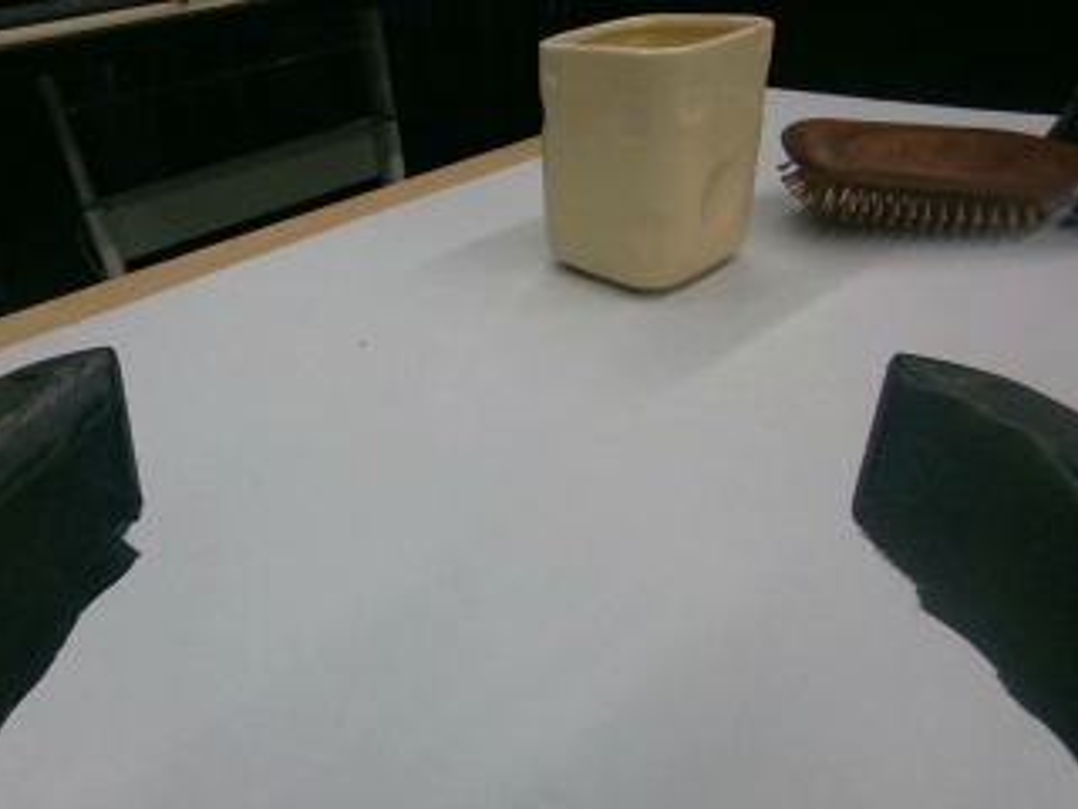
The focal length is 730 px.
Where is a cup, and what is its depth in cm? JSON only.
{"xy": [651, 79], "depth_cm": 29.4}
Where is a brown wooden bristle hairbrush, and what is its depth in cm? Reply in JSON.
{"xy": [924, 176], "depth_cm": 36.2}
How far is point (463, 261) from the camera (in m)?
0.417
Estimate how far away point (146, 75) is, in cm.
175.3
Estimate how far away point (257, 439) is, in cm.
29.1
